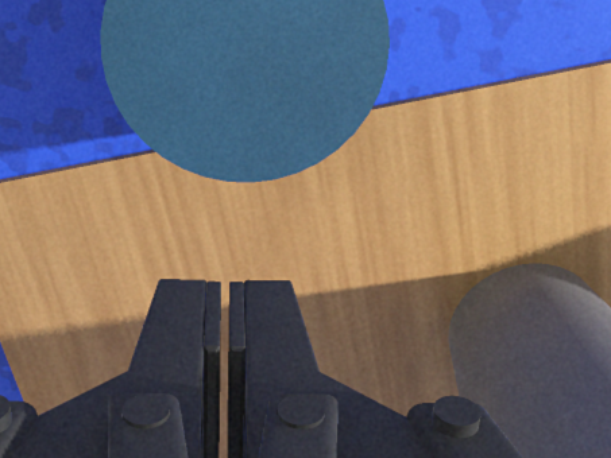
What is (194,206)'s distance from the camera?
250mm

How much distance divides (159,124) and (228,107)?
16mm

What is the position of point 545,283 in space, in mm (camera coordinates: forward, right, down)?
(253, 67, 15)

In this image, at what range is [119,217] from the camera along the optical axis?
25.0 centimetres

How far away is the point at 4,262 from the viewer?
253 mm

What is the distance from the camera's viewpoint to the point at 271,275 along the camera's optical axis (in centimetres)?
26.2

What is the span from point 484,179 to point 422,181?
1.7 cm

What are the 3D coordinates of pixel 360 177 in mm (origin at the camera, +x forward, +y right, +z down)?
(250, 15, -14)

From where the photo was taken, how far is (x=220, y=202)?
0.250m

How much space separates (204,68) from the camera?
190mm

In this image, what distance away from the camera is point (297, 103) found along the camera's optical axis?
0.640 feet

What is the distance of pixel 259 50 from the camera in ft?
0.620

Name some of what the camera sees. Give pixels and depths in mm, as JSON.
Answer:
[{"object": "cup", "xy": [606, 429], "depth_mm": 189}, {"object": "cylinder", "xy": [244, 33], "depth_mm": 187}]
